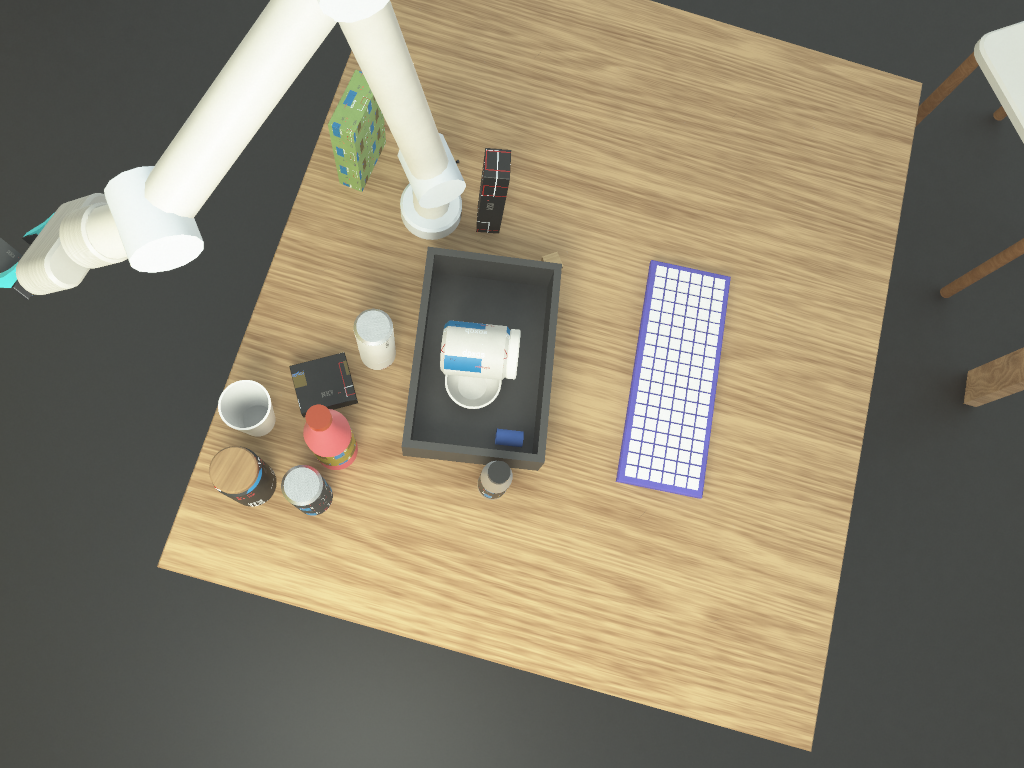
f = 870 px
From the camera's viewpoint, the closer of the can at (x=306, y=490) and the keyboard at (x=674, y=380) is the can.
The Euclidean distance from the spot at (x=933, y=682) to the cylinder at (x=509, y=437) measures 4.1 feet.
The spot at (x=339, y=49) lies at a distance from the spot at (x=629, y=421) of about 4.4 feet.
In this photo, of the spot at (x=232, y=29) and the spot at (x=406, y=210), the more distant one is the spot at (x=232, y=29).
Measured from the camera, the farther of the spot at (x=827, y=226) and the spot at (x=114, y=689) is the spot at (x=114, y=689).
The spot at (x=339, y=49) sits 6.9 feet from the camera.
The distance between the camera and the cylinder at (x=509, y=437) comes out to 4.2 feet.
